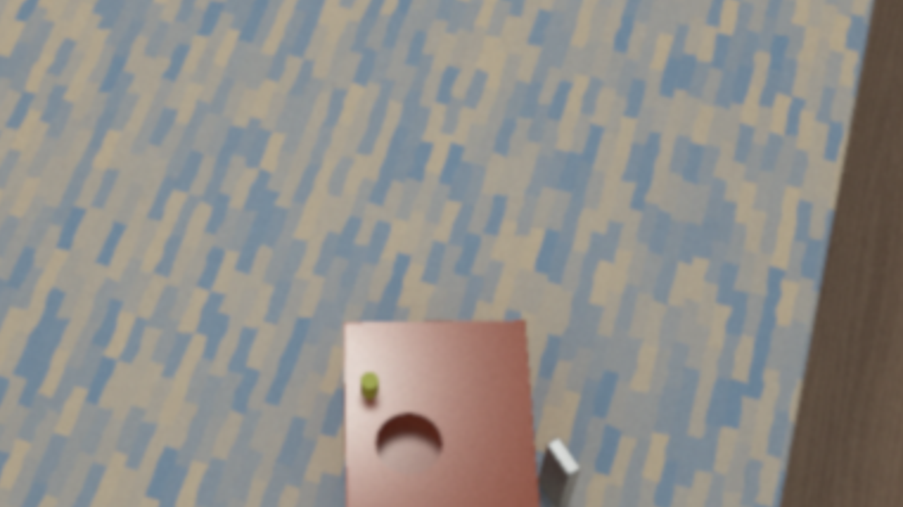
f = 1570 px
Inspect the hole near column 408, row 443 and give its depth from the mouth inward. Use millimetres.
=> 16
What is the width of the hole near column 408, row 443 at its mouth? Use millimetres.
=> 36
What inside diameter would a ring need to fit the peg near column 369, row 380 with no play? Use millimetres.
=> 10
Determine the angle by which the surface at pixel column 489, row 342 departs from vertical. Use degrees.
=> 90
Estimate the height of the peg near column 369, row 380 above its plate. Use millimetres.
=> 14
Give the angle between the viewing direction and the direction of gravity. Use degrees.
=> 31
